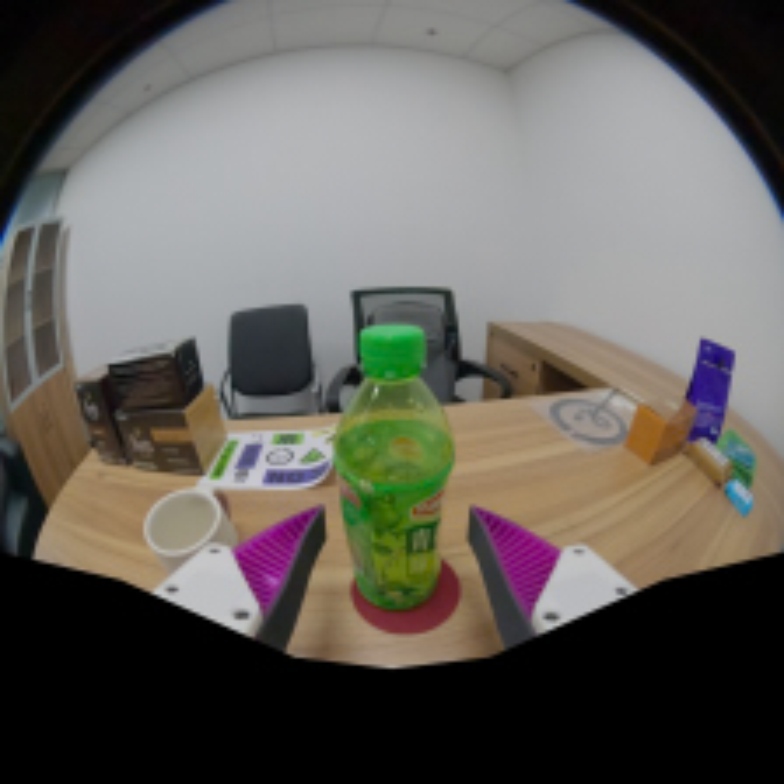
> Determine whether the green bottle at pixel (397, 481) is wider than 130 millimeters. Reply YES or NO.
NO
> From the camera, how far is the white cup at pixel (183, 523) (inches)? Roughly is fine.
8 inches or so.
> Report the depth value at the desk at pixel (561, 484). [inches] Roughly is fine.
Roughly 12 inches.
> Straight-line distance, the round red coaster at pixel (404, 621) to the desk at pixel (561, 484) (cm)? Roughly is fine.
They're about 24 centimeters apart.
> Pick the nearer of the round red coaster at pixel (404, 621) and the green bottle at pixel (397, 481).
It looks like the green bottle is nearer.
